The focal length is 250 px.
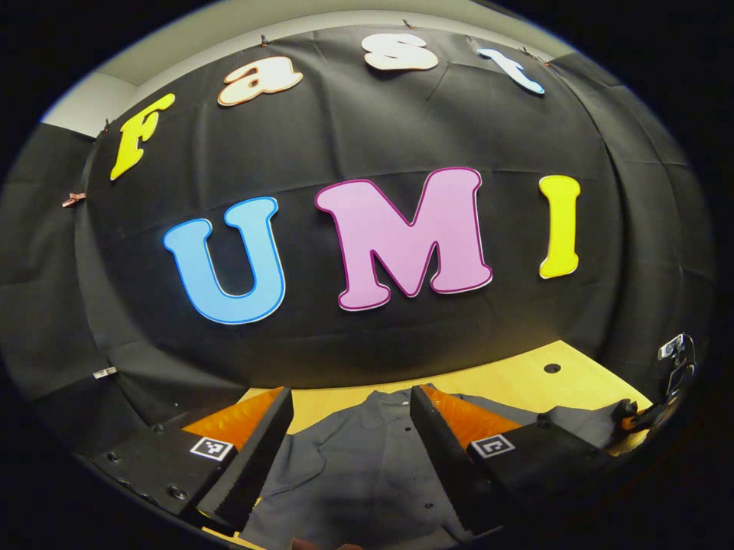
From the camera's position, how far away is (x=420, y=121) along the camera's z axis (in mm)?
444

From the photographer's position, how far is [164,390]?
543mm

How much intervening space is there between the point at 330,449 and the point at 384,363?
0.30 m

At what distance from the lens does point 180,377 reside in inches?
23.37

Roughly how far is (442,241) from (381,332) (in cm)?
28.1

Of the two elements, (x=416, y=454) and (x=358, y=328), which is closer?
(x=416, y=454)

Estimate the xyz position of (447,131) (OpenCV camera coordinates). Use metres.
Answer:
(0.191, -0.370, 0.448)

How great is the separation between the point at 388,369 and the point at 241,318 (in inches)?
16.60

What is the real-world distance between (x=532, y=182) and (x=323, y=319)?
2.132ft

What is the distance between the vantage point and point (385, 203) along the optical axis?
0.49 m

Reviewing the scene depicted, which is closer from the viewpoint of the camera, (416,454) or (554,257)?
(416,454)

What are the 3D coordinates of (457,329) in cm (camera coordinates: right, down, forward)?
(23.3, 15.6, 58.2)

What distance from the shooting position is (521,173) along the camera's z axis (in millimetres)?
464

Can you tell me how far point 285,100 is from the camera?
42.9 centimetres

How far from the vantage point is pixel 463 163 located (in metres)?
0.46

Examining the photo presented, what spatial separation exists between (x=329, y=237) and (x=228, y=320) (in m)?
0.36

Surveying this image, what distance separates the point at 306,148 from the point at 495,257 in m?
0.51

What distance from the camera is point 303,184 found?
1.564 feet

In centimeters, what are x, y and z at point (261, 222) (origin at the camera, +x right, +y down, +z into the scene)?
(-23.0, -13.2, 48.9)

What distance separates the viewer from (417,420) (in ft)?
0.38
